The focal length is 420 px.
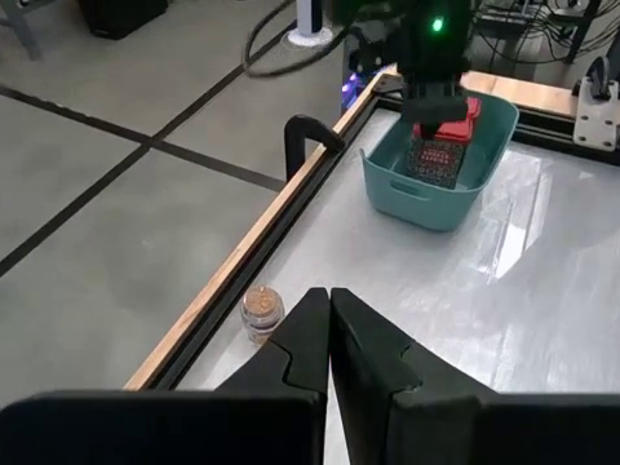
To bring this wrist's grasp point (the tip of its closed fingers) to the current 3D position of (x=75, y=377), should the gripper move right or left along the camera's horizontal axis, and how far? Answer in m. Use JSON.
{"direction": "left", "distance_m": 0.744}

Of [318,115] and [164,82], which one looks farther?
[164,82]

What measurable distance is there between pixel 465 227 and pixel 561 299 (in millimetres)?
126

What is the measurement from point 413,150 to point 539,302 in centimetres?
22.6

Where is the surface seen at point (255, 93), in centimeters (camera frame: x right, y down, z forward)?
(-31.5, -79.5, 239.0)

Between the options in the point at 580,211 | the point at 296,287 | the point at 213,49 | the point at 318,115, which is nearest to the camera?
the point at 296,287

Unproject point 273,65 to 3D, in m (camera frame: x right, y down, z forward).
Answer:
(-0.232, -1.049, 2.622)

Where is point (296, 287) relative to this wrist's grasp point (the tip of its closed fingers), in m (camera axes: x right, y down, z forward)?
(-0.021, 0.040, 0.350)

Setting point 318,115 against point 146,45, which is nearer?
point 318,115

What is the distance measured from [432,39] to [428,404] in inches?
15.39

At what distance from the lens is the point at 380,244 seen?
1.630ft

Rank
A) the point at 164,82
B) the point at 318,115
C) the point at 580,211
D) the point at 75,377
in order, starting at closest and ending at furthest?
the point at 580,211
the point at 75,377
the point at 318,115
the point at 164,82

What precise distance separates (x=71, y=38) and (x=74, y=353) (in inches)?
106.23

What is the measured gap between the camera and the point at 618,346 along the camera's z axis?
405mm

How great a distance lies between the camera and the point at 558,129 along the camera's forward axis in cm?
62.6

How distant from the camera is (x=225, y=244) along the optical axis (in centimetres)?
162.7

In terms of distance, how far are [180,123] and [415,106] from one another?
207.1cm

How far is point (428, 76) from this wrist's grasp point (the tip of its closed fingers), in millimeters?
349

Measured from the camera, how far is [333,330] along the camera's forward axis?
3.39 inches

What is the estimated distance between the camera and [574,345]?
0.407 m

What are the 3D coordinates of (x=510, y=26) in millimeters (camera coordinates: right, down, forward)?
(1093, -1122, 2313)

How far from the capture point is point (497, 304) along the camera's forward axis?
0.439 m

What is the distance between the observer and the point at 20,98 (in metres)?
2.470

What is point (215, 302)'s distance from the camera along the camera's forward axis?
43.8 cm

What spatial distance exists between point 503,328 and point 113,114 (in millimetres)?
2416

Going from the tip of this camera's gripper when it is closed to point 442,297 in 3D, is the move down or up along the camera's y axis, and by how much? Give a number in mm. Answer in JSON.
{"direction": "down", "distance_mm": 49}

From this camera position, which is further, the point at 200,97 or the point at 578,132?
the point at 200,97
